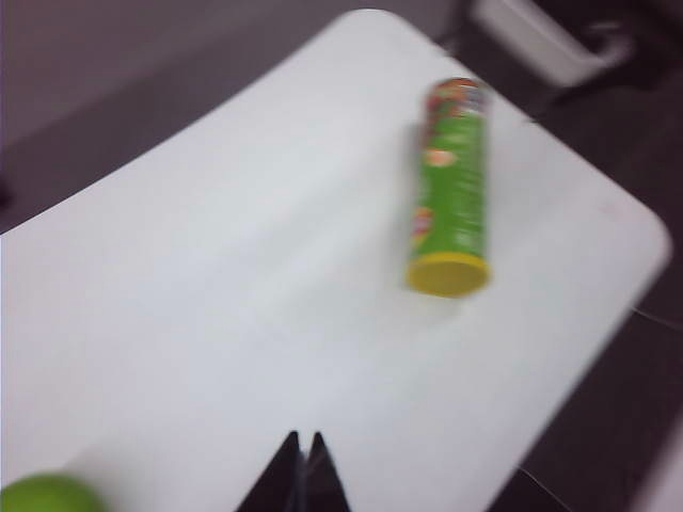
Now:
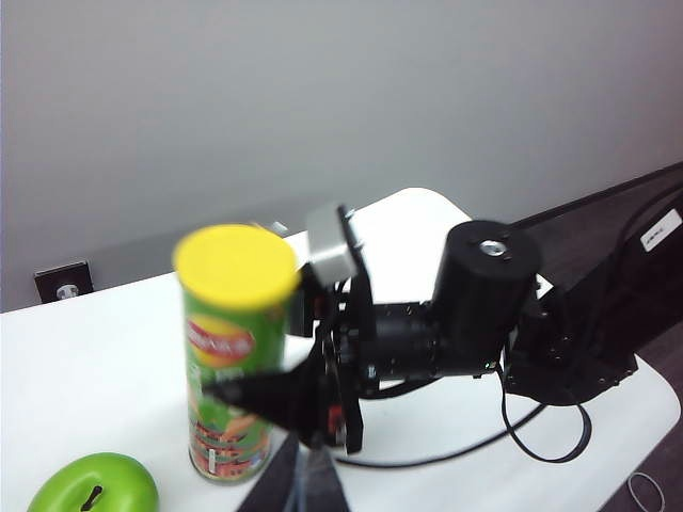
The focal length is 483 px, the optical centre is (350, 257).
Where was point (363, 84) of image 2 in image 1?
out of view
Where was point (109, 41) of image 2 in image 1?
out of view
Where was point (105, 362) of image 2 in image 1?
[10, 338]
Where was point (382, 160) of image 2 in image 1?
out of view
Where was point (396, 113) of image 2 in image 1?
out of view
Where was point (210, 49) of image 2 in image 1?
out of view
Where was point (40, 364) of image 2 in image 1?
out of view
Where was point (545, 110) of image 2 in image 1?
out of view
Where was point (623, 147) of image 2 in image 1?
out of view
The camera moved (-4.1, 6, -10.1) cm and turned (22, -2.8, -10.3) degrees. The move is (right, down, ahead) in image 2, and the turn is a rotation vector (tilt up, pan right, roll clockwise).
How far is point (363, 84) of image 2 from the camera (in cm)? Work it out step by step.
Match in image 1: out of view, so can't triangulate
Depth ≈ 96.7 cm
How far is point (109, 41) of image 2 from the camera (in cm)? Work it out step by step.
Match in image 1: out of view, so can't triangulate
Depth ≈ 66.3 cm
